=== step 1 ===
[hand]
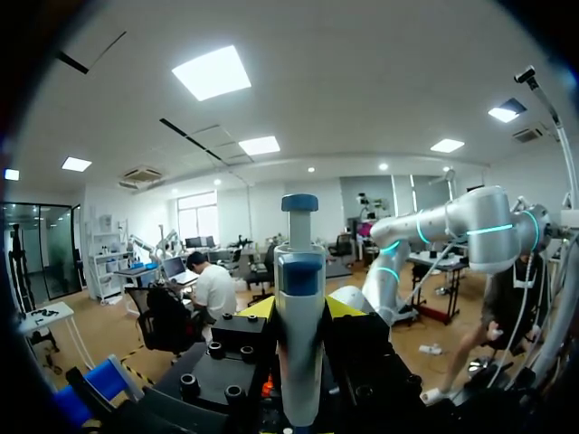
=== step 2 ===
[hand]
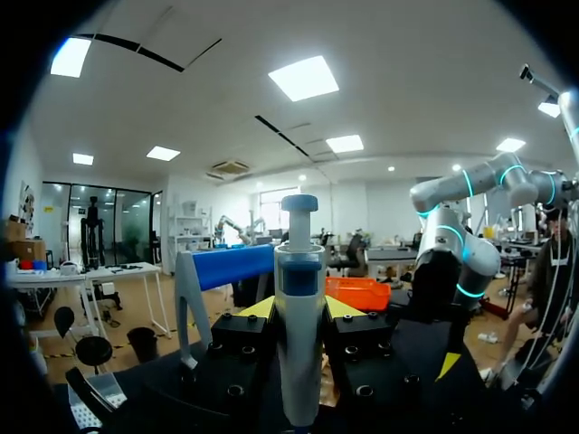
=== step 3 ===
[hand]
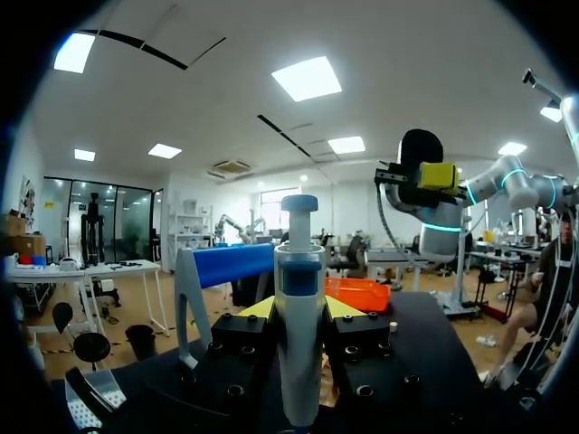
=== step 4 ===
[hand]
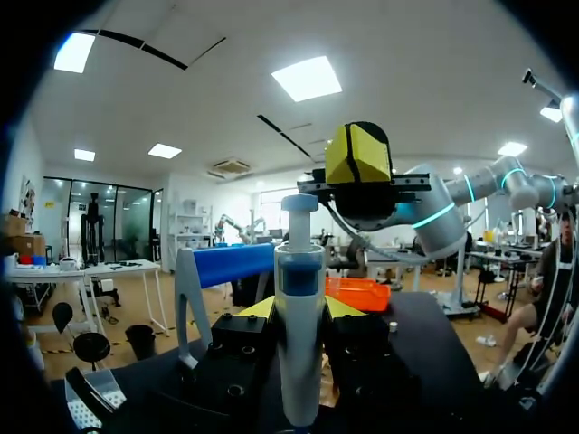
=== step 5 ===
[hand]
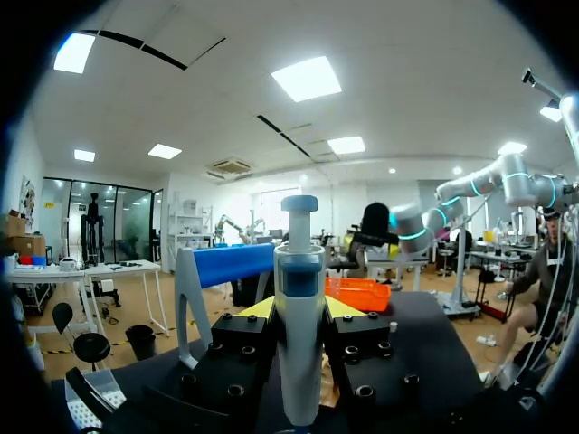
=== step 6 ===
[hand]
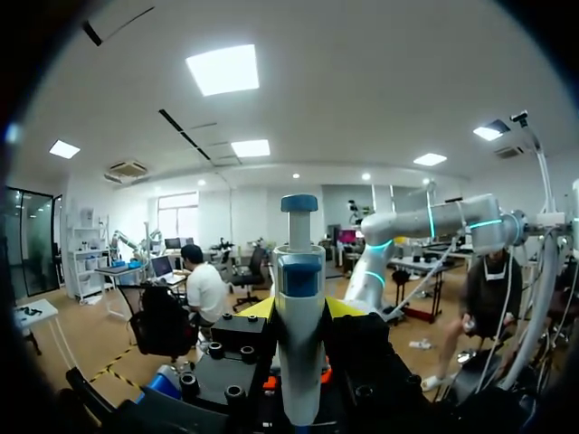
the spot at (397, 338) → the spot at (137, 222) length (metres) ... 6.50
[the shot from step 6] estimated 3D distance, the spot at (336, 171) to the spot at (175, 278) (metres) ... 3.82
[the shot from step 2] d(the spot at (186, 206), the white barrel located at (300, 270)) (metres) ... 5.14
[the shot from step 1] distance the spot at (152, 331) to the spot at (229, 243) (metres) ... 4.20
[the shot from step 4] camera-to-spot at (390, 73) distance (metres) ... 1.36
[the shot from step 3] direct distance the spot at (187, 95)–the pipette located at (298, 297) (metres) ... 2.61
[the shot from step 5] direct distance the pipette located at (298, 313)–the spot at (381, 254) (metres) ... 2.50
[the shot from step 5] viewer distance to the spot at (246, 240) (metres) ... 3.07
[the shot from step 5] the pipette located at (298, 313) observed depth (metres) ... 0.09
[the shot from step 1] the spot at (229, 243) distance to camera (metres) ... 5.09
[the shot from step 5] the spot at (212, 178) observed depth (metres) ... 5.01
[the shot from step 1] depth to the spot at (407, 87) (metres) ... 1.45
